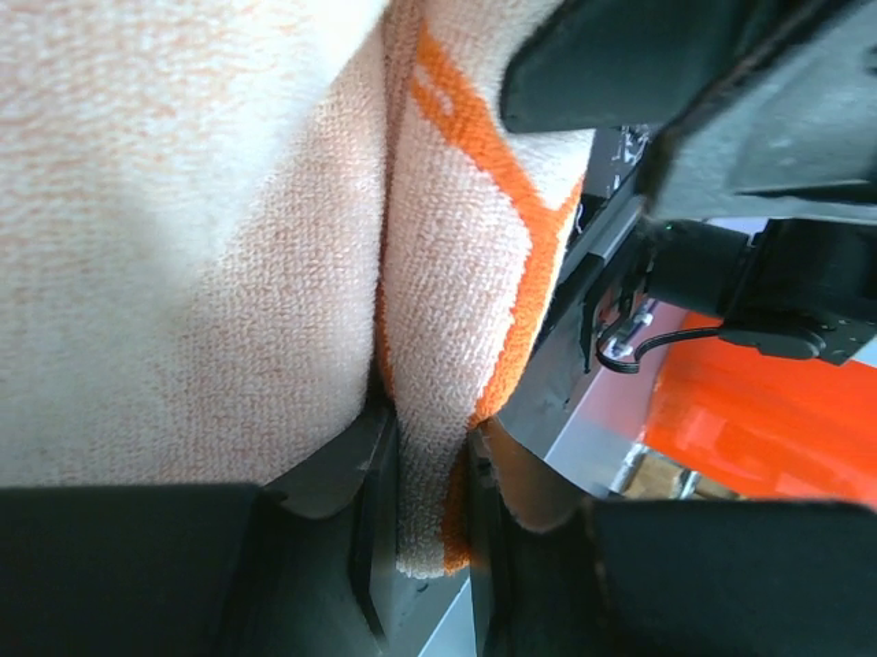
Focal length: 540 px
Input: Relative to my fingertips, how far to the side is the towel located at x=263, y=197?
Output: Left: 1.2 in.
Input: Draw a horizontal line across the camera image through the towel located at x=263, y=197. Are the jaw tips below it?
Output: Yes.
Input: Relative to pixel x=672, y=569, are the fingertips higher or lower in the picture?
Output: Higher.
